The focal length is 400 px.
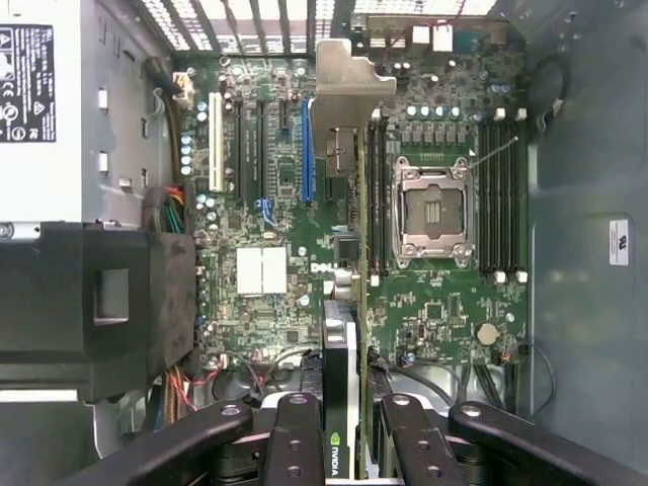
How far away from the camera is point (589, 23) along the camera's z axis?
0.943ft

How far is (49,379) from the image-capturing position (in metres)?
0.22

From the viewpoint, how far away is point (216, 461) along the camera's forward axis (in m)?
0.09

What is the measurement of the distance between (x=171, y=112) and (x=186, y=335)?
0.19m

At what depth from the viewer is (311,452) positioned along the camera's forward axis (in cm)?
8.0

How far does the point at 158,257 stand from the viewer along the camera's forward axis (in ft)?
0.86

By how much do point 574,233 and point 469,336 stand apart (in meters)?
0.13

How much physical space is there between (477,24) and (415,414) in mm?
360

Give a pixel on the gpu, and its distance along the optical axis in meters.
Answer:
[340, 350], 0.131 meters

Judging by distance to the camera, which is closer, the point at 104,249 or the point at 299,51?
the point at 104,249

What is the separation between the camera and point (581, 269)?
30.2 centimetres

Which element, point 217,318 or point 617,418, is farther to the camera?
point 217,318

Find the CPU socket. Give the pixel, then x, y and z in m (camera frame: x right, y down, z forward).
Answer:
[433,208], at (0.102, -0.037, 0.368)

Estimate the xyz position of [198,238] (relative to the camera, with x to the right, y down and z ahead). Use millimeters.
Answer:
(-111, -8, 355)

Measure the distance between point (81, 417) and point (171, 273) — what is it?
0.10 metres

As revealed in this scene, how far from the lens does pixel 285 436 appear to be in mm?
86

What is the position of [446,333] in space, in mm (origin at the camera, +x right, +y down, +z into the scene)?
(115, 80, 372)

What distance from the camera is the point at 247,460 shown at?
0.09 m
